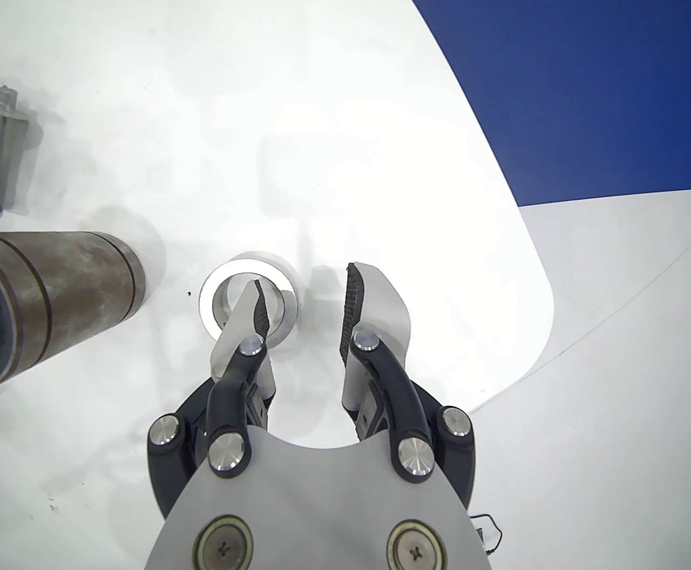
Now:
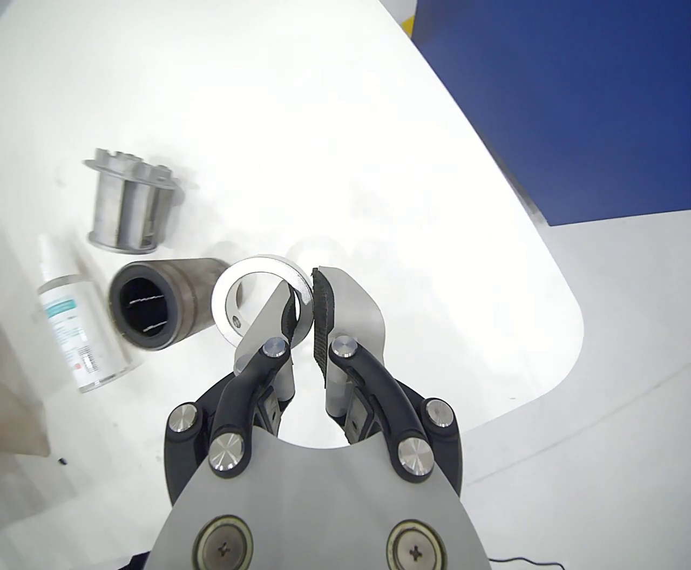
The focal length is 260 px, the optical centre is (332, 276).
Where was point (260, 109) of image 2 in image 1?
[169, 9]
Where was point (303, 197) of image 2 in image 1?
[234, 144]
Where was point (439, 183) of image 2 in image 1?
[417, 140]
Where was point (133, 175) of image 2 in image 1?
out of view
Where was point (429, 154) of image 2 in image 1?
[407, 101]
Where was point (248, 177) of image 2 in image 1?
[145, 107]
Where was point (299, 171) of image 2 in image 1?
[228, 105]
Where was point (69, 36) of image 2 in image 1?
out of view
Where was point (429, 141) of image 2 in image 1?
[407, 83]
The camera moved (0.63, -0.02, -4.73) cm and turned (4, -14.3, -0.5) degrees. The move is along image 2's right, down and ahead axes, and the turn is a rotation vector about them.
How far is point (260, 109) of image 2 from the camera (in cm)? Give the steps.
Match in image 1: (169, 9)
Lens distortion: too large to triangulate
Depth by eye ≈ 18.7 cm
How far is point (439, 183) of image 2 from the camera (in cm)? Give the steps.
Match in image 1: (417, 140)
Lens distortion: small
With the camera's turn undone = (417, 140) rotated by (-4, 14.3, 0.5) degrees = (494, 149)
Parallax in x = 494 - 439 = 55 px
Pixels from centre = 494 - 332 = 162 px
Depth = (focal length * move right - pixels from centre * move ahead) / parallax = (260 * 0.63 - 162 * (-4.73)) / 55 = (163.8 - (-766.26)) / 55 = 930.06 / 55 = 16.9 cm
